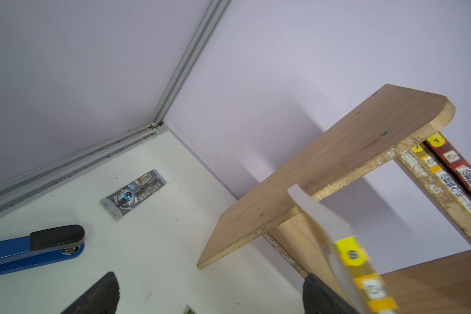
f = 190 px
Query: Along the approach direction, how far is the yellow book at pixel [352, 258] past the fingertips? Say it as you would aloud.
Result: Two centimetres.
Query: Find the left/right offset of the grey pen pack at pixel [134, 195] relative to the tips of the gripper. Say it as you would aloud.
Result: Left nineteen centimetres.
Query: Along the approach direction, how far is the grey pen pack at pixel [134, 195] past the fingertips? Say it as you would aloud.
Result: Thirty-three centimetres.
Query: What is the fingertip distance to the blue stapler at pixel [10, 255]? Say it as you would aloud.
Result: Thirty-one centimetres.
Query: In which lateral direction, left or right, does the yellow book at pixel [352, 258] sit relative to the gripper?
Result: Right.
